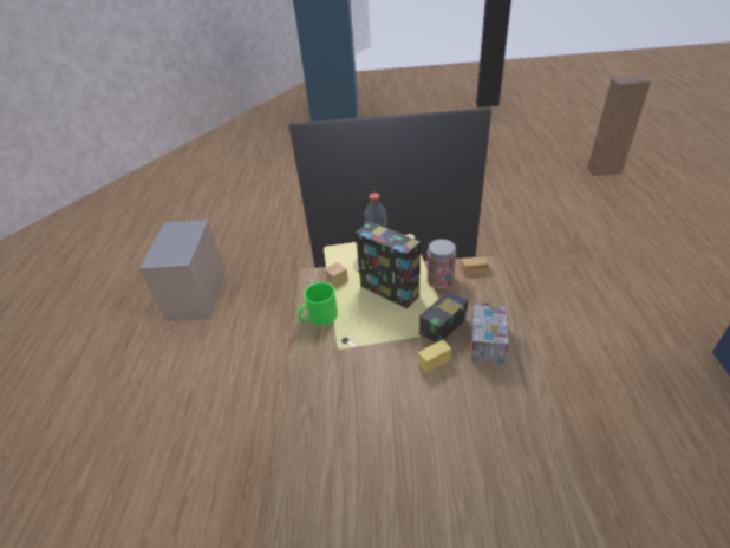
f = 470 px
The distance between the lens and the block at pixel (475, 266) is 1.34 metres.
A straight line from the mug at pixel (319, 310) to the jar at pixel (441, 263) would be 0.35 metres long.
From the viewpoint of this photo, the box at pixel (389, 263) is 1.21 metres away.
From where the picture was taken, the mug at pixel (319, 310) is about 1.21 metres away.
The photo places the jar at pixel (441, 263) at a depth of 1.26 metres.
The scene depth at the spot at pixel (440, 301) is 1.19 metres.
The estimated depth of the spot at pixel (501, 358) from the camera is 1.10 metres.
